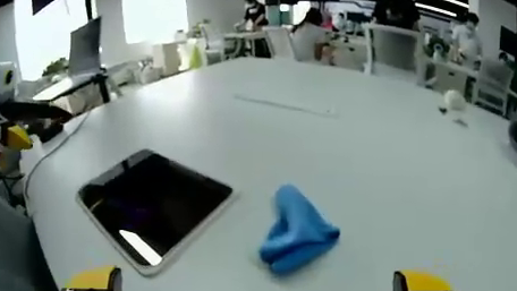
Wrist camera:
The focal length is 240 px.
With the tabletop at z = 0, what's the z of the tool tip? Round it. approximately 4 inches
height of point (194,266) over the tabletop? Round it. approximately 0 inches
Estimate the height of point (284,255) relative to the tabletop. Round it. approximately 1 inch
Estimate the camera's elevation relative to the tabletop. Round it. approximately 8 inches
